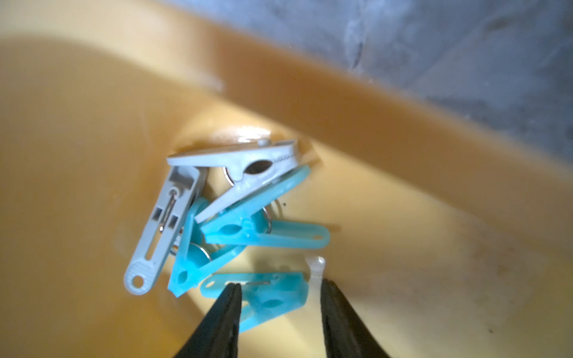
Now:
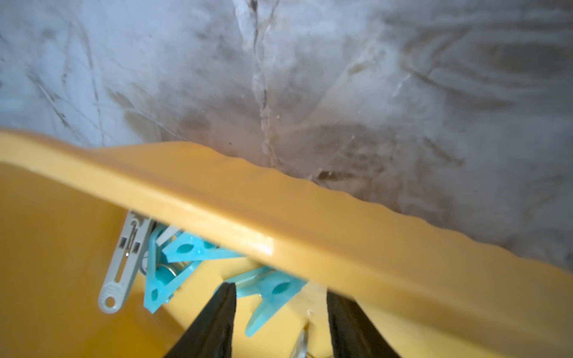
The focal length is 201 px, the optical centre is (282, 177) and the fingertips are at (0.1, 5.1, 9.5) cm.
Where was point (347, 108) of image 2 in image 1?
[469, 77]
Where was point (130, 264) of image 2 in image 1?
[164, 240]
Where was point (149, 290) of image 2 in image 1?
[177, 271]
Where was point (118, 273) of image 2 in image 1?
[149, 250]
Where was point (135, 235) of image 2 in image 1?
[173, 207]
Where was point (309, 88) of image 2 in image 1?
[423, 46]
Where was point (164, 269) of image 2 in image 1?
[197, 250]
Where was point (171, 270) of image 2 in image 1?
[204, 251]
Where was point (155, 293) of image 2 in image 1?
[183, 275]
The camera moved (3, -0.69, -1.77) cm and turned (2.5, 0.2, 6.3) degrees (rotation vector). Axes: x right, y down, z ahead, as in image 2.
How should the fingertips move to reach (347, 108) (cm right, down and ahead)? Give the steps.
In image 1: (469, 77)
Lens distortion: small
With the camera's turn undone = (469, 77) rotated by (-2.5, -0.2, -6.3) degrees = (452, 69)
Disparity in x = 452 - 347 = 105 px
Pixels from centre = 452 - 282 = 170 px
Depth = (focal length * move right - pixels from centre * move ahead) / disparity = (201 * 3 - 170 * (-1.77)) / 105 = (603 - (-300.9)) / 105 = 903.9 / 105 = 8.6 cm
Right of the camera ~ 2.8 cm
Down from the camera ~ -2.8 cm
Offset = (right, down, depth) - fingertips = (2.8, -2.8, 8.6) - (0.1, 5.1, 9.5) = (2.7, -7.9, -0.9) cm
Between the fingers? no
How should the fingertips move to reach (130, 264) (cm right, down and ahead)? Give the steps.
In image 1: (164, 240)
Lens distortion: small
With the camera's turn undone = (164, 240) rotated by (-2.5, -0.2, -6.3) degrees = (169, 263)
Disparity in x = 169 - 130 = 39 px
Pixels from centre = 169 - 282 = -113 px
Depth = (focal length * move right - pixels from centre * move ahead) / disparity = (201 * 3 - (-113) * (-1.77)) / 39 = (603 - 200.01) / 39 = 402.99 / 39 = 10.3 cm
Right of the camera ~ -7.8 cm
Down from the camera ~ 4.1 cm
Offset = (right, down, depth) - fingertips = (-7.8, 4.1, 10.3) - (0.1, 5.1, 9.5) = (-7.9, -1.0, 0.8) cm
Between the fingers? no
